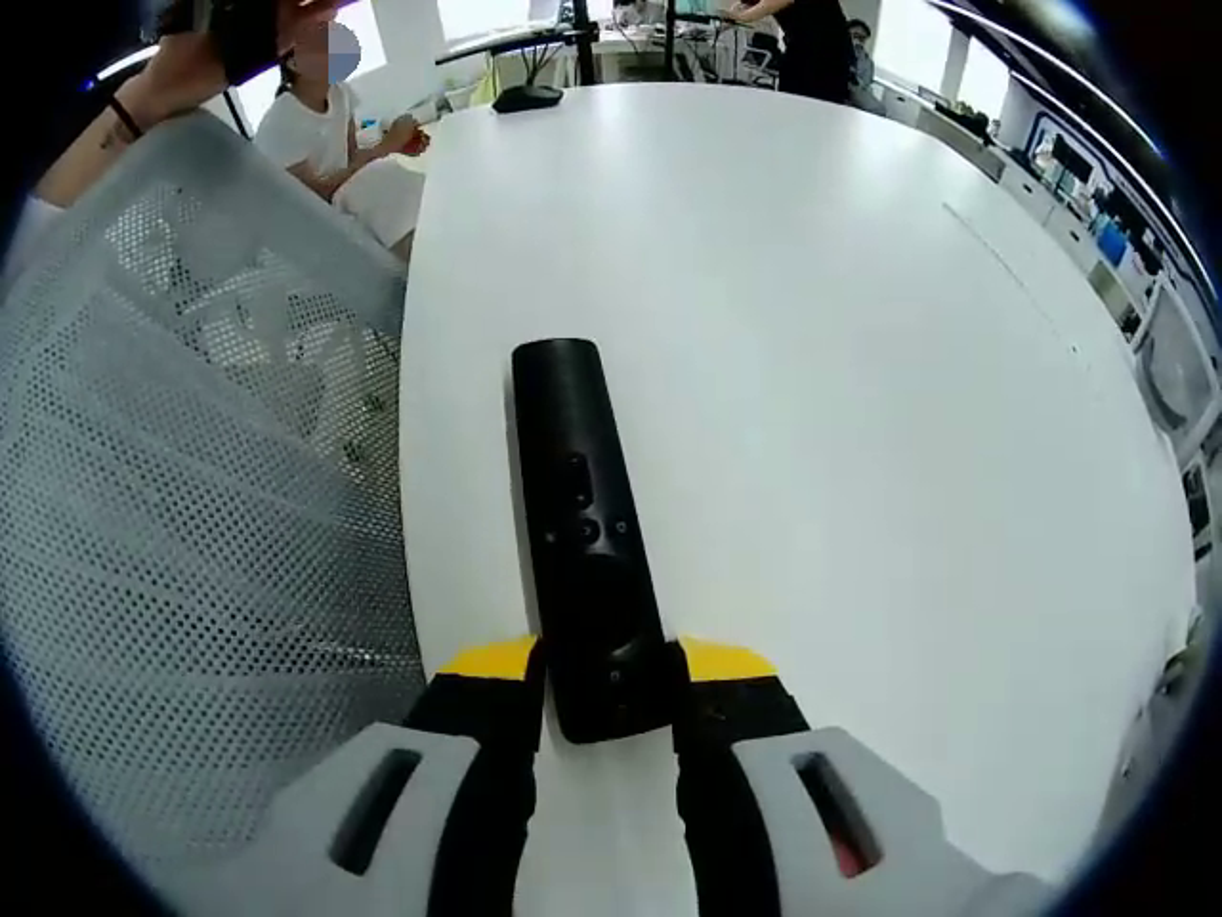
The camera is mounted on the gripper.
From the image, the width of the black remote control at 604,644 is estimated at 35 mm.
